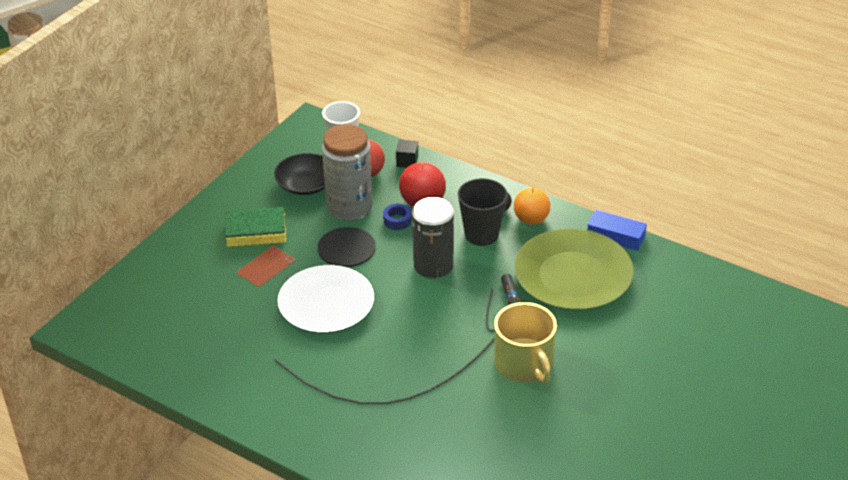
Give me the direct distance from the coaster at column 346, row 247 to the bowl at column 301, row 174.
A) 0.39 meters
B) 0.21 meters
-> B
In this photo, does the coaster at column 346, row 247 lie less than 1 meter from the point the shot was taken from?
A) No
B) Yes
-> A
Is the card at column 265, row 266 nearer than 3 meters to the camera or not?
A) No
B) Yes
-> B
Tell me the distance from the viewpoint to the block at column 406, row 153.
A) 4.23 meters
B) 2.50 meters
-> B
please estimate depth for point column 7, row 92
A) 8.41 meters
B) 5.29 meters
C) 3.33 meters
D) 2.09 meters
-> D
